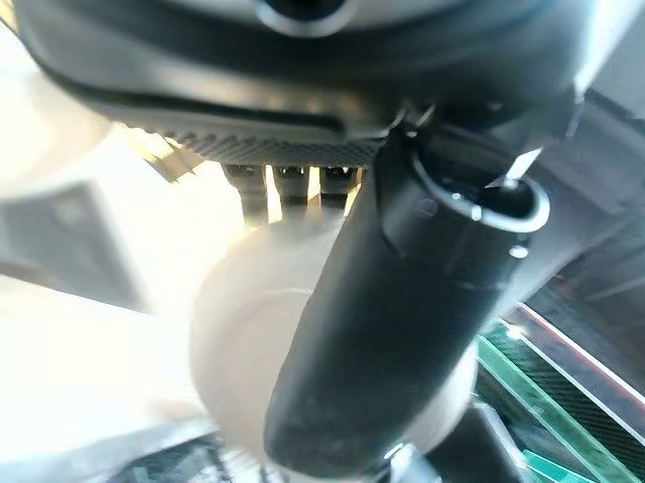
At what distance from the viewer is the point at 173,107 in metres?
0.053

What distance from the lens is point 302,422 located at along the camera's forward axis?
0.256 ft

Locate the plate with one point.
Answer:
[243,332]

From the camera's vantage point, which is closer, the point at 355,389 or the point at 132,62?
the point at 132,62

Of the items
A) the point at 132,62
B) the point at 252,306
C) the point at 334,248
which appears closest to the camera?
the point at 132,62

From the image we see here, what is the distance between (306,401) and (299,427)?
0.035ft

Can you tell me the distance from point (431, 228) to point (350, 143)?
26 mm

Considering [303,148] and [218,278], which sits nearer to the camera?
[303,148]

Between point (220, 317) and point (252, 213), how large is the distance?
0.149 feet

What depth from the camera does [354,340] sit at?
0.200 feet

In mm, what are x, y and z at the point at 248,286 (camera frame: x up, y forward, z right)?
(-12, 115, -33)

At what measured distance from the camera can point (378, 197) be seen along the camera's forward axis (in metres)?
0.054

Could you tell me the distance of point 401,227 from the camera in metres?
0.050

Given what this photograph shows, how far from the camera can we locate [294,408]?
0.254 ft

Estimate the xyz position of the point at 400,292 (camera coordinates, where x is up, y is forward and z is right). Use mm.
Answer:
(-7, 54, 11)

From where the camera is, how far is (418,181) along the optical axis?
48 millimetres

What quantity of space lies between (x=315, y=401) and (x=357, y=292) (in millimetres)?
33

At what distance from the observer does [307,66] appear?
1.80 inches
